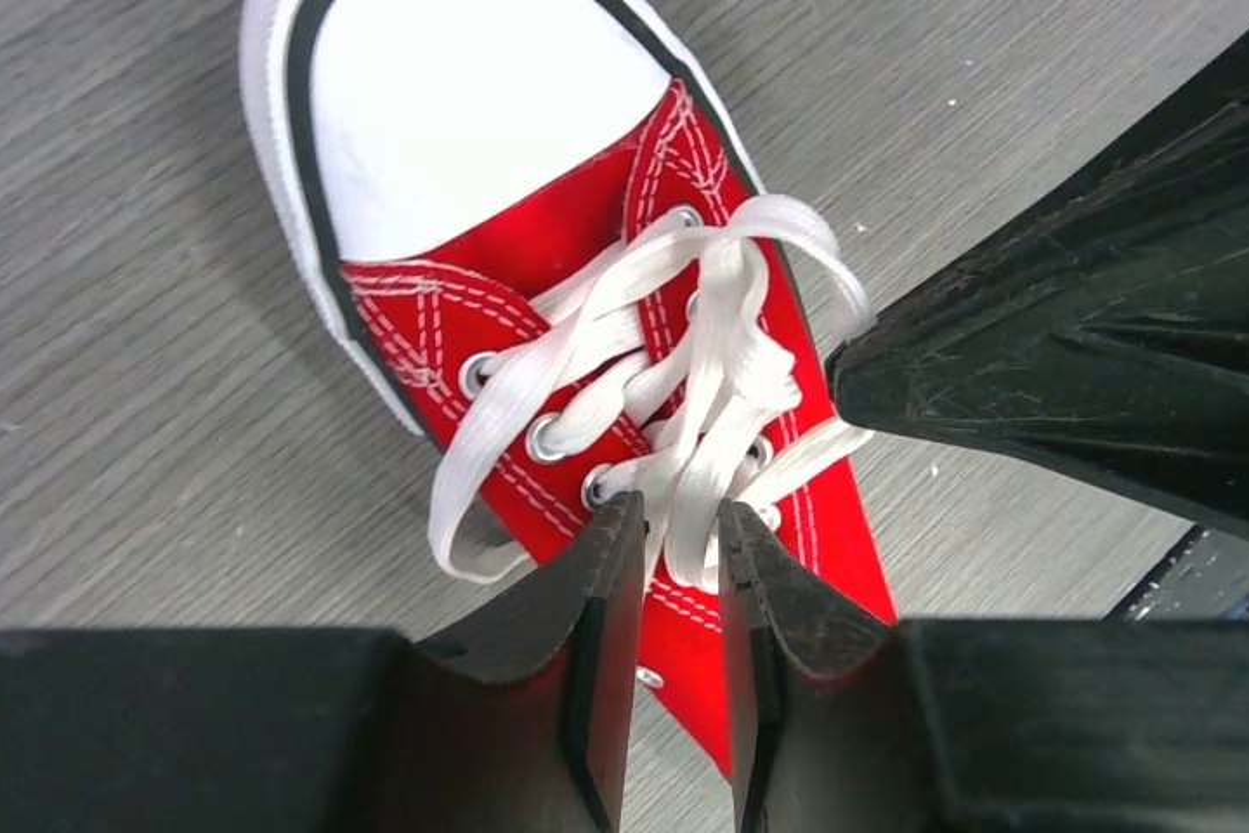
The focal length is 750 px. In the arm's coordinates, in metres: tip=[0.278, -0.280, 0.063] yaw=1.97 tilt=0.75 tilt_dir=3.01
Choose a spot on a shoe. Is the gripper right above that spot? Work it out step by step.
Shoe: at (535, 224)
Spot straight below the gripper: (674, 510)
Offset right in the image ≈ -0.024 m
Offset up in the image ≈ 0.054 m
Image right, in the arm's axes = (cos(yaw), sin(yaw)) = (cos(1.97), sin(1.97)) = (-0.389, 0.921)
Image up, in the arm's axes = (-sin(yaw), cos(yaw)) = (-0.921, -0.389)
Move = offset right × image right + offset up × image up = -0.024 × (-0.389, 0.921) + 0.054 × (-0.921, -0.389) = (-0.040, -0.043) m
Goal = tip + move = (0.278, -0.280) + (-0.040, -0.043) = (0.238, -0.323) m
Length of the move = √((-0.040)² + (-0.043)²) = 0.059 m
Lined up (within 0.02 m)? 0.059 ≥ 0.02, so no
